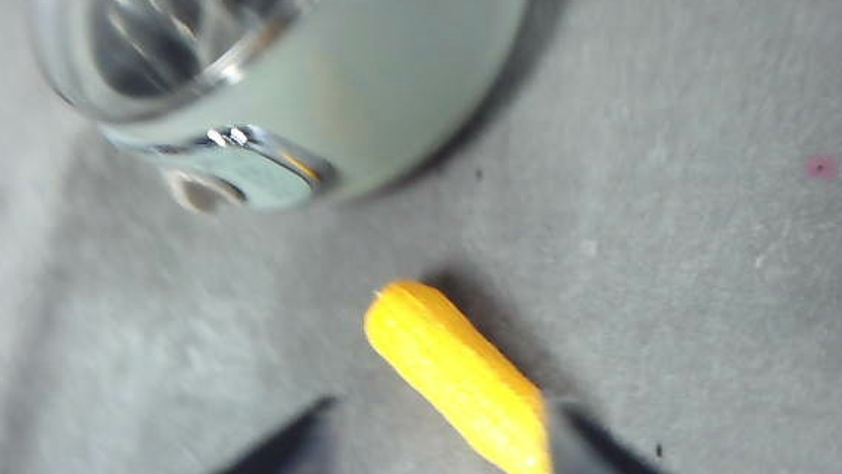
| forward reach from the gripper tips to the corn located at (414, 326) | 18.6 cm |
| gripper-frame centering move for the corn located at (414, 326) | left by 1.8 cm and down by 6.2 cm |
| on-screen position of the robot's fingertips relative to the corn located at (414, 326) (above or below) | below |
